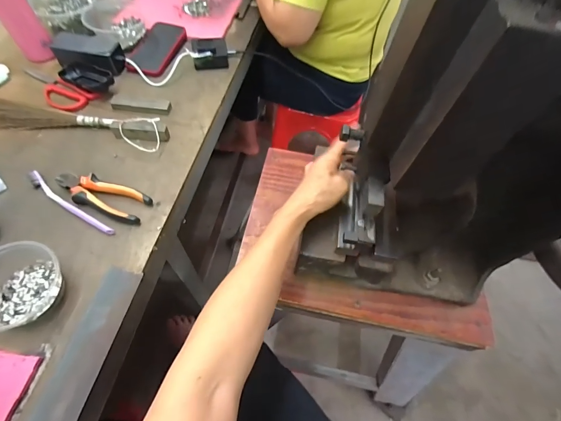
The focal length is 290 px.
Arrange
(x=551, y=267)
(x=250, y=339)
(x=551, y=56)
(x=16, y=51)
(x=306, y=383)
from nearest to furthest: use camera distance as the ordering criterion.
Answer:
(x=551, y=56)
(x=250, y=339)
(x=551, y=267)
(x=16, y=51)
(x=306, y=383)

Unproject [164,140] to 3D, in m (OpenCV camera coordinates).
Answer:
(-0.209, -0.127, 0.522)

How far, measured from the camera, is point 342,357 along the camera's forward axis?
1007mm

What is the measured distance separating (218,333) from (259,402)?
0.262 metres

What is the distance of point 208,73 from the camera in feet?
2.105

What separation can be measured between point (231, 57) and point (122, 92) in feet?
0.822

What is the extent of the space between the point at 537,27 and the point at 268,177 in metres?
0.436

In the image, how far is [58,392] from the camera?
0.330m

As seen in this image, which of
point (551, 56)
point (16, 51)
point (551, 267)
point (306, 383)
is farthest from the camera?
point (306, 383)

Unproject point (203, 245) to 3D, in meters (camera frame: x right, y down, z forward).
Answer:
(-0.310, 0.140, 1.163)

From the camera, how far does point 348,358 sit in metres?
1.002

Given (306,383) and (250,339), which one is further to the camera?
(306,383)

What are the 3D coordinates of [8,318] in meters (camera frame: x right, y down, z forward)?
(-0.330, 0.131, 0.352)

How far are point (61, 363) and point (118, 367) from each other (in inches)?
2.56

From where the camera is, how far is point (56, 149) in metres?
0.509

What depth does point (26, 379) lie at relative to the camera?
33.1 centimetres

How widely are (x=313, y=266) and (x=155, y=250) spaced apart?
0.239 meters

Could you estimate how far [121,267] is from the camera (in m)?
0.407

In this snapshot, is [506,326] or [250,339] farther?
[506,326]

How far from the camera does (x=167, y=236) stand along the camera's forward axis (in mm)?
475

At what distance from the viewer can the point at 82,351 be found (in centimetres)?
35.2

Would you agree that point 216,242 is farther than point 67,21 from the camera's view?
Yes

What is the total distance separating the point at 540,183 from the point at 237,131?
3.295 ft
